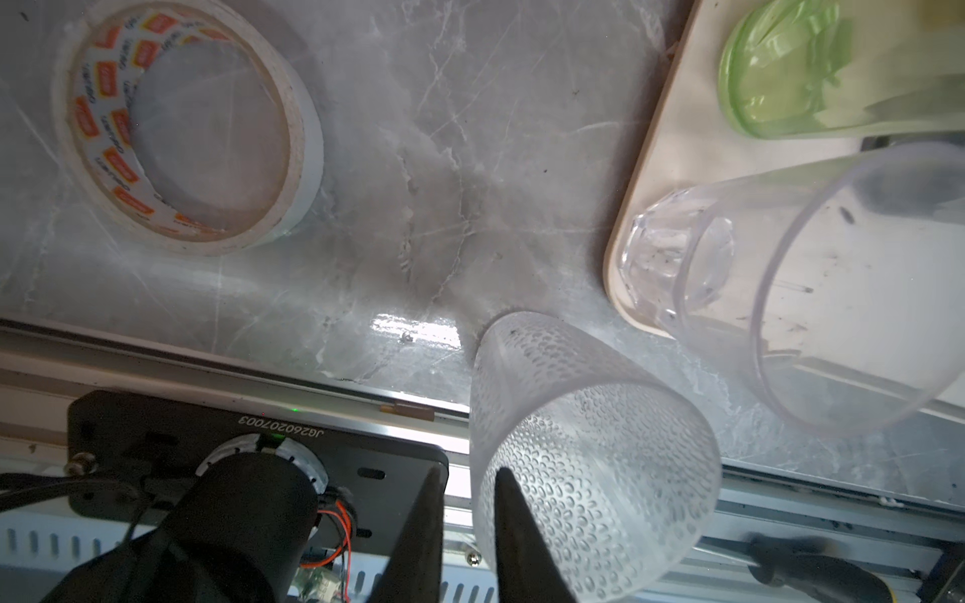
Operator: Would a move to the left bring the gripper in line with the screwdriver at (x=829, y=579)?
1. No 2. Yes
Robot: 1
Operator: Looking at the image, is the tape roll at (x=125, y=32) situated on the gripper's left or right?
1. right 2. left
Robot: 2
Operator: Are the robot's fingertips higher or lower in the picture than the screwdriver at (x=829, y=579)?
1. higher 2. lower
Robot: 1
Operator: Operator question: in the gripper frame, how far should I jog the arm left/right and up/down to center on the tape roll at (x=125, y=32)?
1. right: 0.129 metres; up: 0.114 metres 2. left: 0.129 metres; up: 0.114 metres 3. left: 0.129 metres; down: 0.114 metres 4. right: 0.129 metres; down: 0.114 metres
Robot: 2
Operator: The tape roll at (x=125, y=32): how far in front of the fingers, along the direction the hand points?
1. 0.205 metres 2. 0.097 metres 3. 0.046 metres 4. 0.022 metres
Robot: 2
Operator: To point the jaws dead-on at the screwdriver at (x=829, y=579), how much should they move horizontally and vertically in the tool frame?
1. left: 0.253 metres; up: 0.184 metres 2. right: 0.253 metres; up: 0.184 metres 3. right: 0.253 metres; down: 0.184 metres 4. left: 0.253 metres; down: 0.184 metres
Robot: 3
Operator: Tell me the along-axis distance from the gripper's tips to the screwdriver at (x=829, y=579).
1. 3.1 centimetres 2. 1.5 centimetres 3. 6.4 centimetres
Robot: 3
